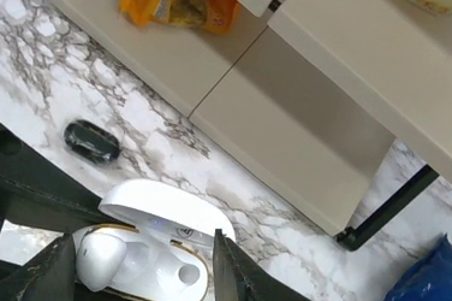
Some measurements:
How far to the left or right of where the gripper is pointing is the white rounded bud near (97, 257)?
1.5 centimeters left.
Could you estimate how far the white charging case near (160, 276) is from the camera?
17.2 centimeters.
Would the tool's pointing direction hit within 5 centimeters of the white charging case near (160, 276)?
Yes.
